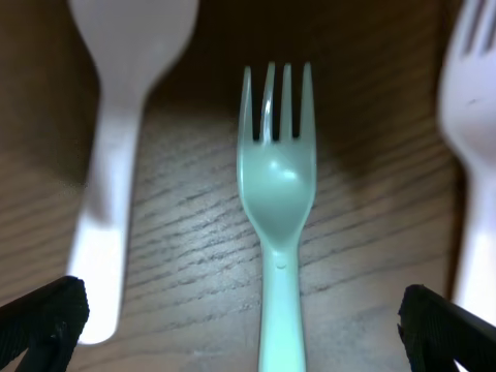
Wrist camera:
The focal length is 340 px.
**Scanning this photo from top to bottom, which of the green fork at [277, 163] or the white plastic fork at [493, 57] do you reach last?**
the green fork

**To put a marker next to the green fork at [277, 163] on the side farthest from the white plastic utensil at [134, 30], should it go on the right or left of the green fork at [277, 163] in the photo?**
right

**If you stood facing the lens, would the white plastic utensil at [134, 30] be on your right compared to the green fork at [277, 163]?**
yes

